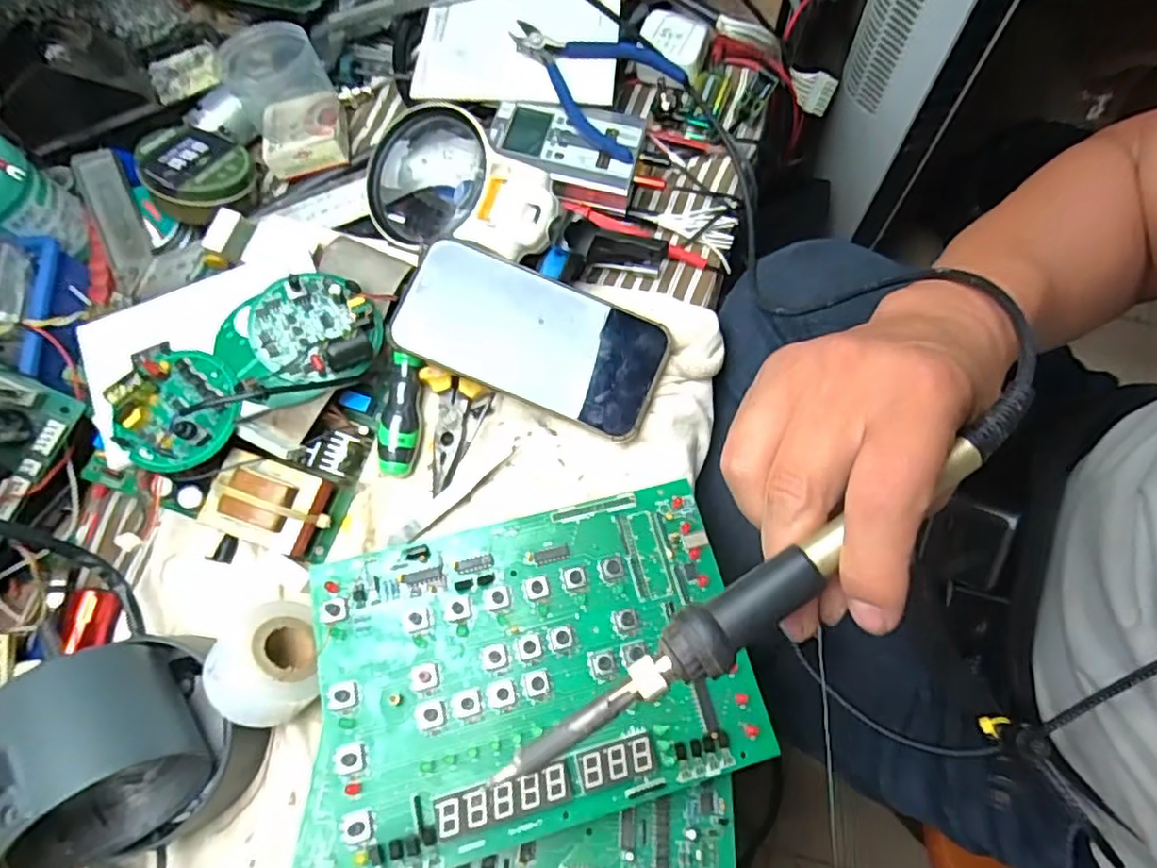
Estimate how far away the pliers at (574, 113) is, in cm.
44.2
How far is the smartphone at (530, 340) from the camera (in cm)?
40.4
